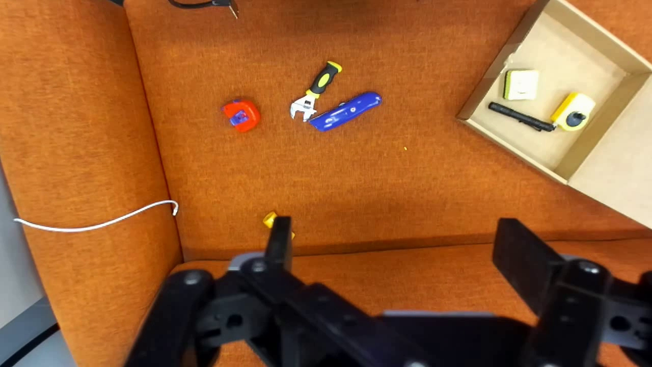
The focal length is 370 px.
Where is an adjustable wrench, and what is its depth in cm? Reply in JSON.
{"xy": [302, 105], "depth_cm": 69.7}
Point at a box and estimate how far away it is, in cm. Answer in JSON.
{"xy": [596, 158], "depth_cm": 68.7}
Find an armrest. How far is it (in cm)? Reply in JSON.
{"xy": [80, 157], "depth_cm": 60.2}
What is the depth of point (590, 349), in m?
0.076
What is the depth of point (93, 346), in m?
0.683
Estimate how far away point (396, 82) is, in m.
0.701
